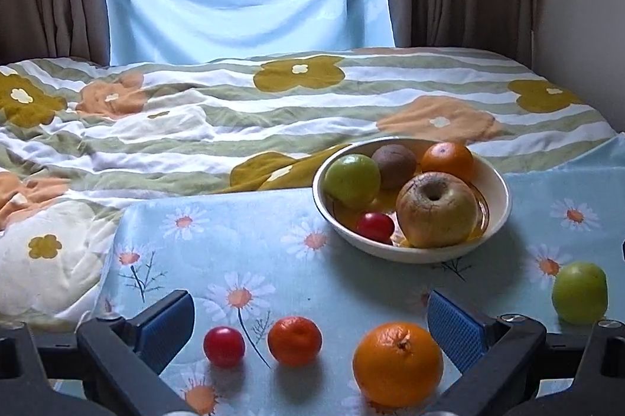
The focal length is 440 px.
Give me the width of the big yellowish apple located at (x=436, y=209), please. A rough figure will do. 7 cm
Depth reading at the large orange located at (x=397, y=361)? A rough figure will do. 25 cm
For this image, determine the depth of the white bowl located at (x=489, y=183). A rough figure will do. 44 cm
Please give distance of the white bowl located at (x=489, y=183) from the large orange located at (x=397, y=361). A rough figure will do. 25 cm
